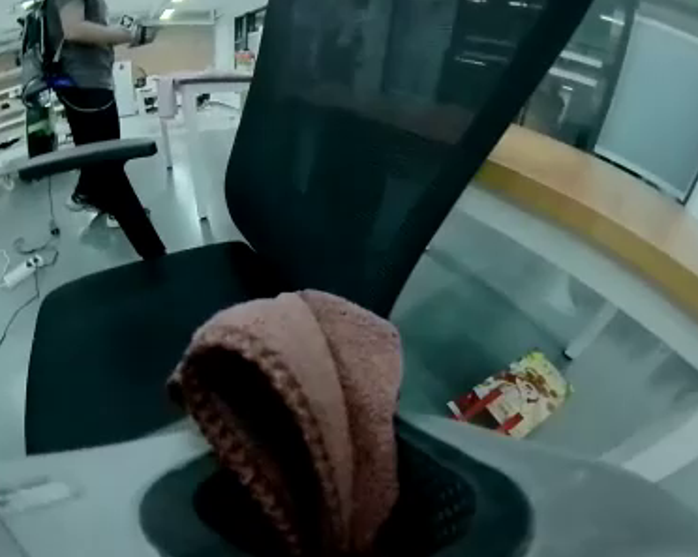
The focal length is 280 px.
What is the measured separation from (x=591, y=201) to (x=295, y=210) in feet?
1.070

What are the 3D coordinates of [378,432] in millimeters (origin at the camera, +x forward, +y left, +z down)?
(84, -9, 49)

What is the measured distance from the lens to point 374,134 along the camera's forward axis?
24.9 cm

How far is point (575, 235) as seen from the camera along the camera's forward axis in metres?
0.211

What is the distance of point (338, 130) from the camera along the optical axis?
0.282 metres

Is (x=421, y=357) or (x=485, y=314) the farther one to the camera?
(x=485, y=314)

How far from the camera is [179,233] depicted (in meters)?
1.343

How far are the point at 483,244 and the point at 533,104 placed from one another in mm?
1524

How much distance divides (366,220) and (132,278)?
0.472m

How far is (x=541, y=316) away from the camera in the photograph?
4.027ft

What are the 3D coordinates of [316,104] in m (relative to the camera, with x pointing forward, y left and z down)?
(0.304, 0.038, -0.206)

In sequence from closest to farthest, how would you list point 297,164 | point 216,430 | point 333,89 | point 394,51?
point 216,430 → point 394,51 → point 333,89 → point 297,164

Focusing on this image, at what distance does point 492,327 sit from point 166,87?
186.8cm

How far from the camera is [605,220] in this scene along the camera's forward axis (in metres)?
0.184

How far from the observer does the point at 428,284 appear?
1295mm

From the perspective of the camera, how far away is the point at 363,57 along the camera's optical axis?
0.245m

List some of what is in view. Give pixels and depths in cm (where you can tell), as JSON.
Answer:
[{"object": "black mesh office chair", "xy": [396, 66]}, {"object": "wooden counter", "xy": [642, 235]}, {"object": "person", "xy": [85, 30]}, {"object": "snack packet", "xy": [513, 391], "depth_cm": 73.4}, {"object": "folded reddish cloth", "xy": [301, 415]}]

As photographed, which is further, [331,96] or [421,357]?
[421,357]
